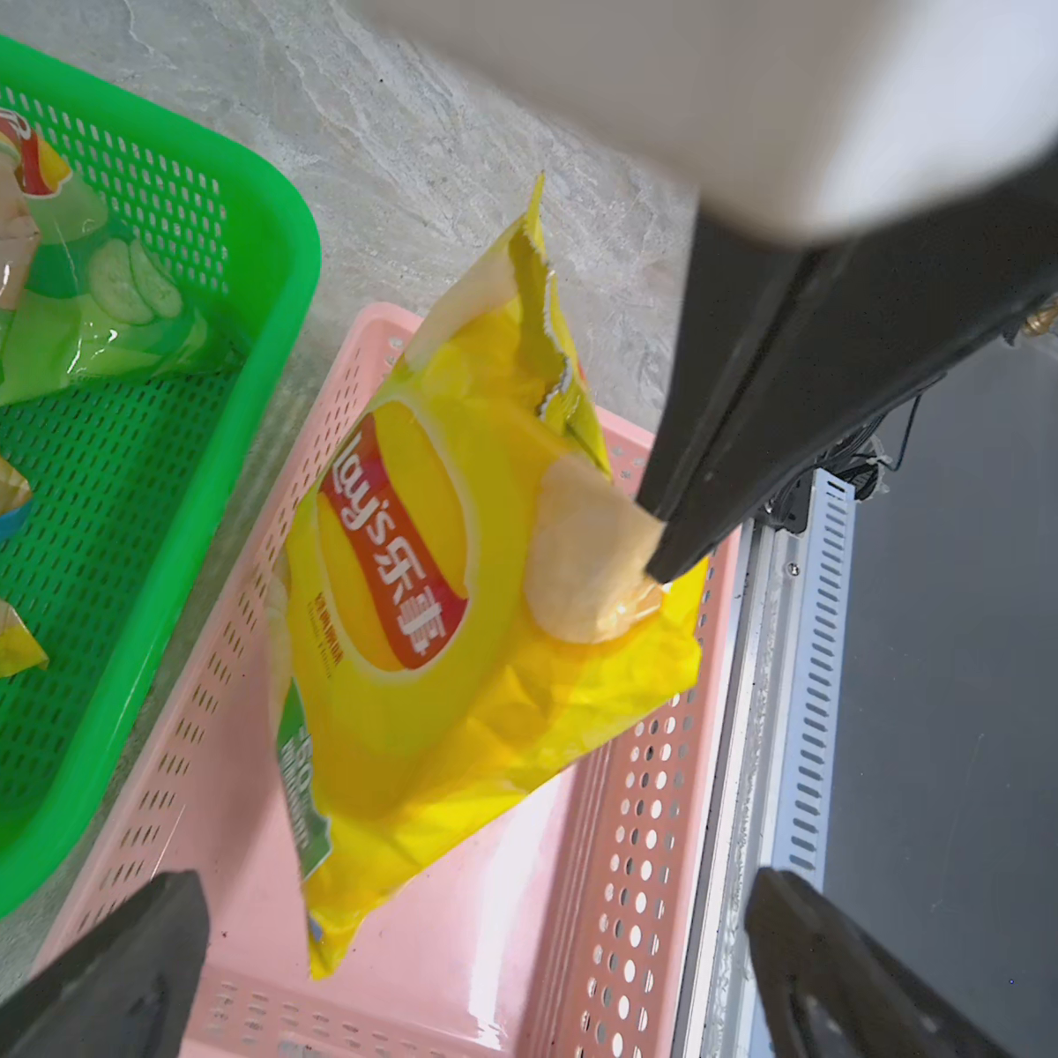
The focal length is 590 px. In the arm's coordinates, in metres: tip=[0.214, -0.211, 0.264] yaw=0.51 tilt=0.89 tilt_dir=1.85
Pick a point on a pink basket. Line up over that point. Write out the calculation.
Pink basket: at (524, 953)
Going straight down, the gripper lands at: (420, 857)
Error right in the image: about 0.090 m
Error up in the image: about -0.057 m
Image right, in the arm's axes = (cos(yaw), sin(yaw)) = (cos(0.51), sin(0.51)) = (0.873, 0.488)
Image up, in the arm's axes = (-sin(yaw), cos(yaw)) = (-0.488, 0.873)
Move = error right * image right + error up * image up = 0.090 * (0.873, 0.488) + (-0.057) * (-0.488, 0.873) = (0.106, -0.006) m
Goal = tip + move = (0.214, -0.211) + (0.106, -0.006) = (0.320, -0.217) m
Length of the move = sqrt(0.106^2 + (-0.006)^2) = 0.106 m
Lined up before the move (within 0.02 m)? 0.106 >= 0.02, so no
